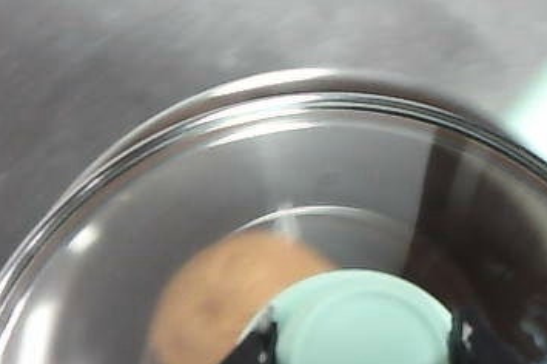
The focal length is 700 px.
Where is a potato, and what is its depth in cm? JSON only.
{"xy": [221, 295], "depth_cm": 17.5}
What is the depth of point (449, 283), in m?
0.180
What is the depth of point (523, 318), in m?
0.172
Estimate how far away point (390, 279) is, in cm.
11.4
